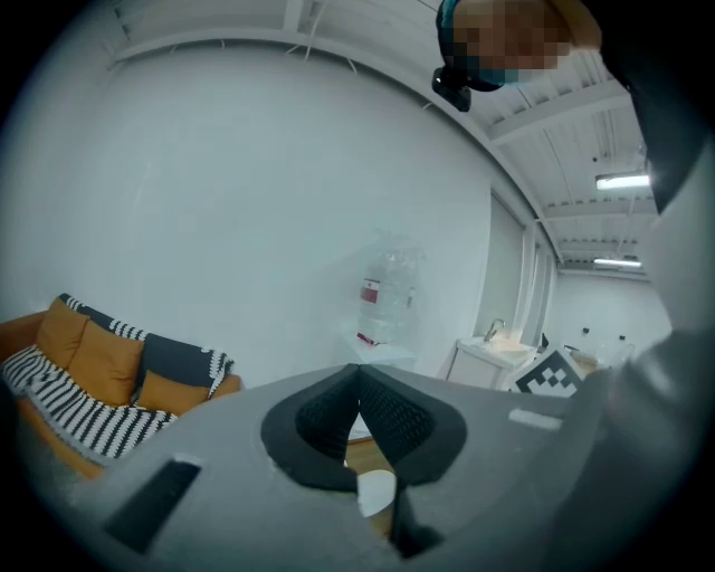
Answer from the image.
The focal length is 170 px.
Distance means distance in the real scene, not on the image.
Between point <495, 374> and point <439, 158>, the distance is 69 in.
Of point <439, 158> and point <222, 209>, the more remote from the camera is point <439, 158>.
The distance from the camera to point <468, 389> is 3 in.
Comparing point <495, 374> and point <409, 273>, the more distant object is point <495, 374>.
